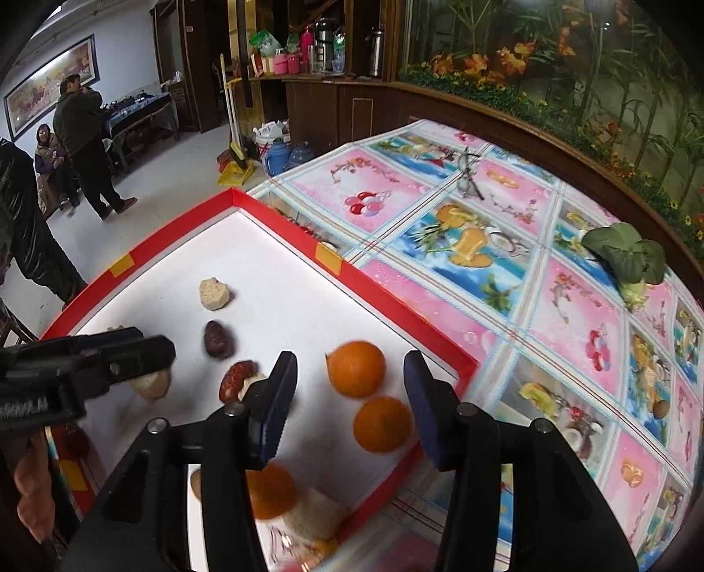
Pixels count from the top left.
Does the point at <276, 408> appear deeper in the image than the point at <404, 422>?
=> No.
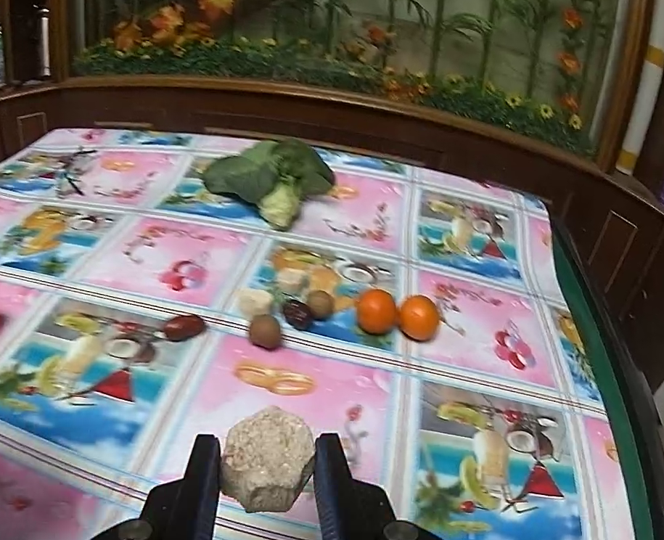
Does the point at <150, 459> appear deeper in the image than the point at <64, 34>?
=> No.
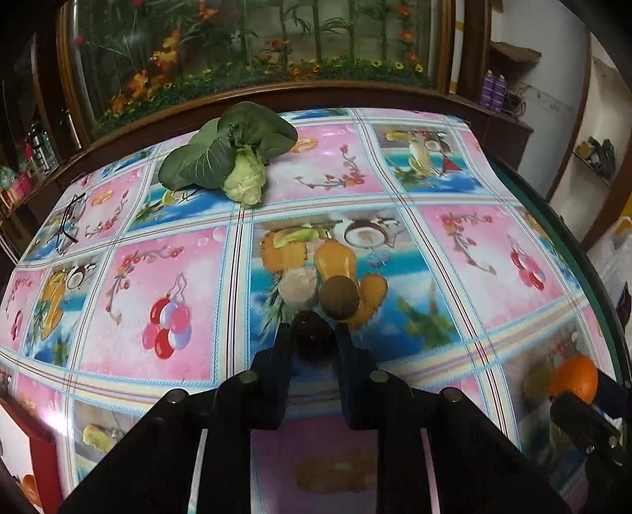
Does the point at <195, 256> appear deeper in the image than the point at <339, 59>?
=> No.
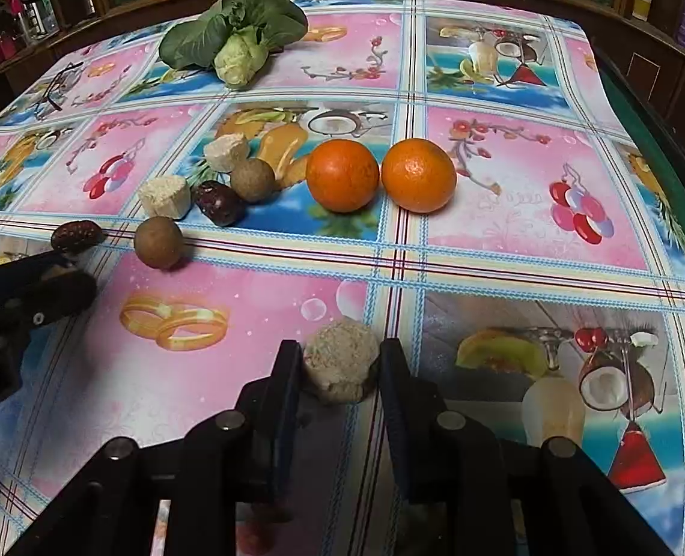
Does the point at <421, 329> appear deeper in the image than the point at <264, 546>?
=> Yes.
